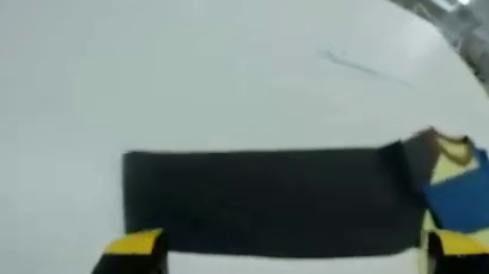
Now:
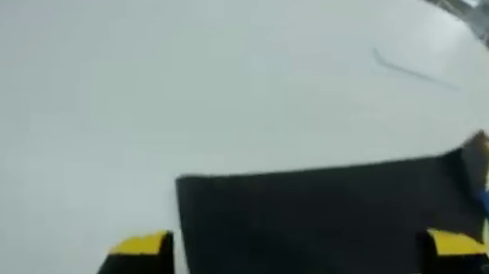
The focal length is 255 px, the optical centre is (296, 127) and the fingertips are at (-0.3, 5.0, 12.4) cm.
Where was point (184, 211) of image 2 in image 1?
[127, 184]
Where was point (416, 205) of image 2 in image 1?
[351, 193]
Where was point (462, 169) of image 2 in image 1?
[403, 162]
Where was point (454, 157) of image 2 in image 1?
[394, 150]
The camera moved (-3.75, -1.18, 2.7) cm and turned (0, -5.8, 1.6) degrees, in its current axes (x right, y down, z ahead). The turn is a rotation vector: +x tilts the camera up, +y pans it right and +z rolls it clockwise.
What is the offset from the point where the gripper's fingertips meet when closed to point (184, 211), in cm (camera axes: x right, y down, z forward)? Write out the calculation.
In image 1: (127, 184)
Lens distortion: significant, but it mostly cancels in the depth
Corrected for the turn = (127, 184) rotated by (0, 5.8, -1.6) degrees = (163, 185)
Parallax in y = 185 - 211 = -26 px
Pixels from centre = 185 - 127 = 58 px
Depth = (focal length · move down - pixels from centre · move ahead) / parallax = (255 · (-1.18) - 58 · 2.7) / (-26) = (-300.9 - 156.6) / (-26) = -457.5 / (-26) = 17.6 cm
Right of the camera ≈ -8.7 cm
Down from the camera ≈ 6.5 cm
From the fingertips = (right, down, depth) - fingertips = (-8.7, 6.5, 17.6) - (-0.3, 5.0, 12.4) = (-8.4, 1.5, 5.2) cm
Is that point where the fingertips would close? no
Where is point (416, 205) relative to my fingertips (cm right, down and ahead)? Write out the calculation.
In image 1: (351, 193)
Lens distortion: too large to triangulate
Depth by eye ≈ 22.9 cm
Right of the camera ≈ 12.2 cm
Down from the camera ≈ 7.9 cm
From the fingertips = (right, down, depth) - fingertips = (12.2, 7.9, 22.9) - (-0.3, 5.0, 12.4) = (12.5, 2.9, 10.5) cm
Is that point where the fingertips would close? no
